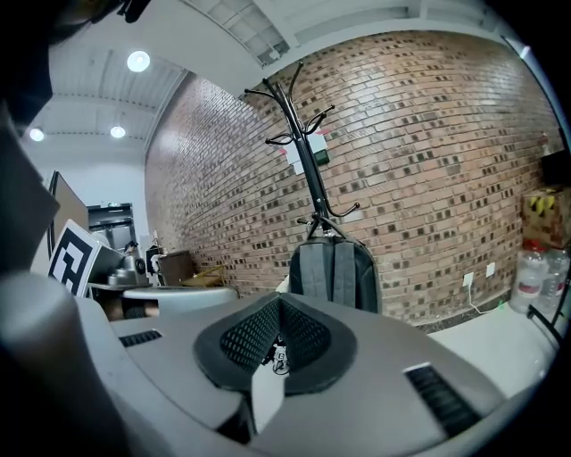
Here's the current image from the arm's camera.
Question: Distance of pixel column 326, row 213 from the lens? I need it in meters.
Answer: 0.457

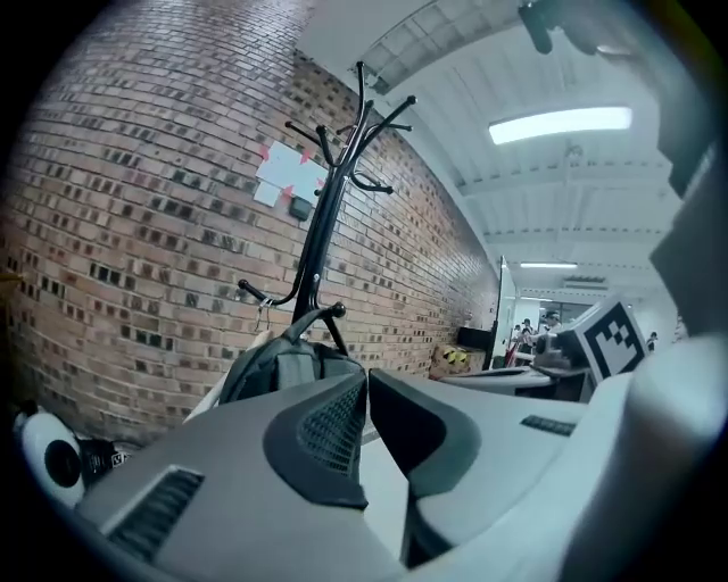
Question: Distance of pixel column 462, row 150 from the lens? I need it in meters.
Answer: 1.496

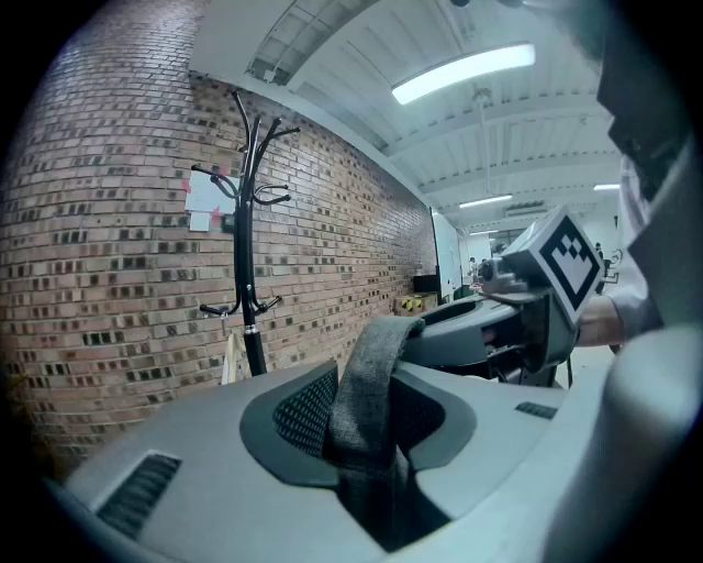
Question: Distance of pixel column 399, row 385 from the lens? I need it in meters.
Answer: 0.078

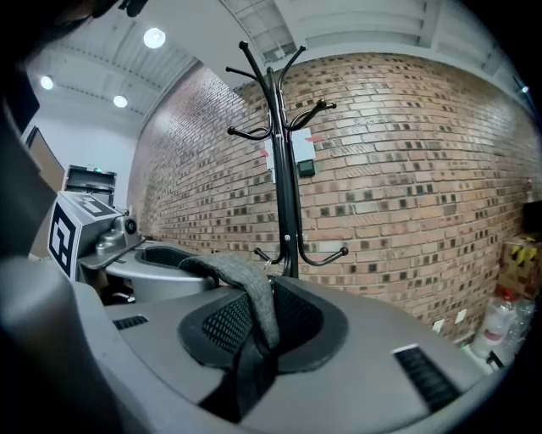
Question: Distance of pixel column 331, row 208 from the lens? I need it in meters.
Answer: 0.610

